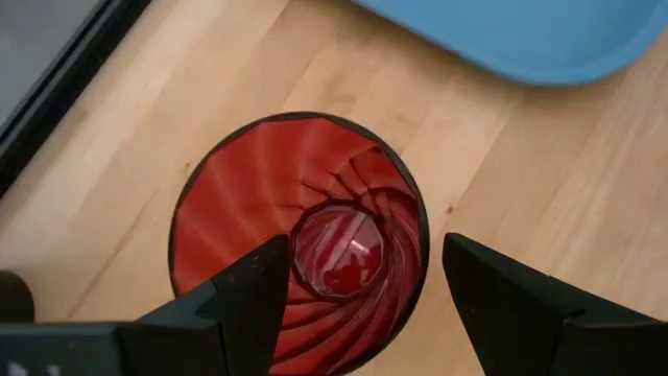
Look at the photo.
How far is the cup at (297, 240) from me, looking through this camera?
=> 12.1 centimetres
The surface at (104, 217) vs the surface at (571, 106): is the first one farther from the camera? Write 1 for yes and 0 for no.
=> 1
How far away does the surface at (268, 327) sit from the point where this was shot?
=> 8.2 centimetres
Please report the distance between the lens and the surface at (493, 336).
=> 7.8 centimetres
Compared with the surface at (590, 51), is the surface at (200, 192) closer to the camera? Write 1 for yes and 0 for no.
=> 1
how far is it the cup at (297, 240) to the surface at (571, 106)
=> 20.3 centimetres
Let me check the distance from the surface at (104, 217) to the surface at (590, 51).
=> 35.9 centimetres
